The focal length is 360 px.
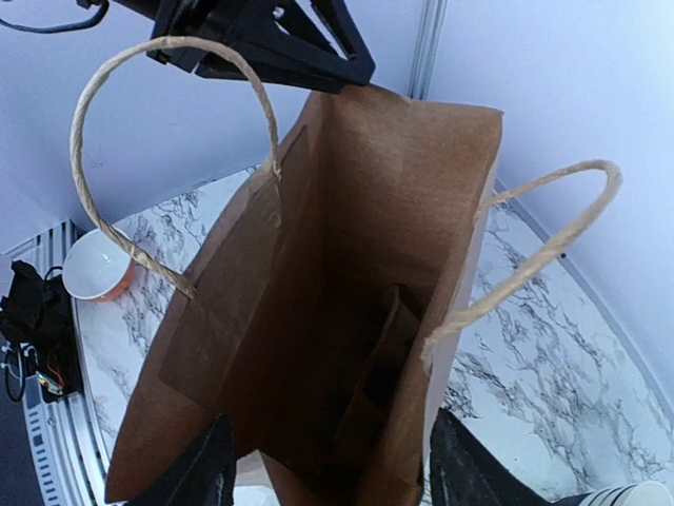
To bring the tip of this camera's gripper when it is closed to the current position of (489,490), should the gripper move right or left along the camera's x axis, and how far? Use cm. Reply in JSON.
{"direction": "right", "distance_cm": 3.1}

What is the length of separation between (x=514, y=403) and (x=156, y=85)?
659mm

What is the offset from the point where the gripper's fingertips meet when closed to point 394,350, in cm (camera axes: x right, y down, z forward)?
(6.8, 5.3, 27.3)

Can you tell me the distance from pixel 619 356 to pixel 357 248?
1.506 feet

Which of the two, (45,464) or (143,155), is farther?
(143,155)

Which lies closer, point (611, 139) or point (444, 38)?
point (611, 139)

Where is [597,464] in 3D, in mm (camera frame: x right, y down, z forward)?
(358, 284, 331)

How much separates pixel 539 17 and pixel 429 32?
0.791 feet

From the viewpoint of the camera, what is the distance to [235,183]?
0.585 metres

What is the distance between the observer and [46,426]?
345 mm

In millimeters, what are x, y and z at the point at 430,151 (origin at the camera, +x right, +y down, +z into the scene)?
(64, -62, 217)

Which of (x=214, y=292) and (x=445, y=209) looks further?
(x=445, y=209)

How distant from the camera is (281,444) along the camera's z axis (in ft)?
1.080

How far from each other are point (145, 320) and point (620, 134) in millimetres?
692

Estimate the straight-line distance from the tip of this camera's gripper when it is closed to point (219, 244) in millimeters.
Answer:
93

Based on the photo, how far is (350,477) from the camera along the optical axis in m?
0.317

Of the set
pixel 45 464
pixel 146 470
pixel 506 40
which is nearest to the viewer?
pixel 146 470

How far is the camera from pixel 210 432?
0.081 metres

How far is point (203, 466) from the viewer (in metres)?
0.072

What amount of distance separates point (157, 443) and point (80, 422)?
381 mm

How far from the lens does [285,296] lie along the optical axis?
0.790ft

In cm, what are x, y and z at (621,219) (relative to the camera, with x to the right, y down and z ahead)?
(42.4, -4.4, 40.6)

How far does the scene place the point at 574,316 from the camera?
455 millimetres

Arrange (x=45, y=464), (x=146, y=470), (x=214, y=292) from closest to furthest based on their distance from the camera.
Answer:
(x=146, y=470), (x=214, y=292), (x=45, y=464)

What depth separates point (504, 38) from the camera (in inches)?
18.35

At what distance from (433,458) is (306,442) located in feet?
0.927

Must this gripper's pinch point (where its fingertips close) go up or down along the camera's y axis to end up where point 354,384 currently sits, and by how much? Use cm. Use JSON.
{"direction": "down", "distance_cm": 9.0}
